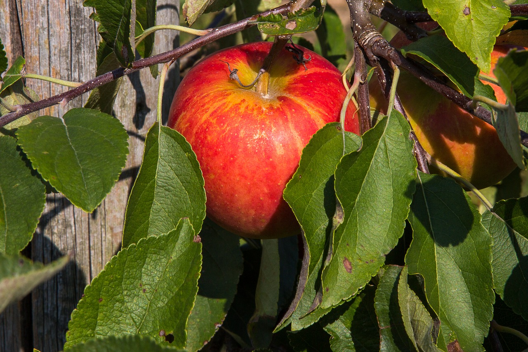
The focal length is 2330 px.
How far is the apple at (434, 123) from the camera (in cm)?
100.9
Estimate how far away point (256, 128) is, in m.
0.992
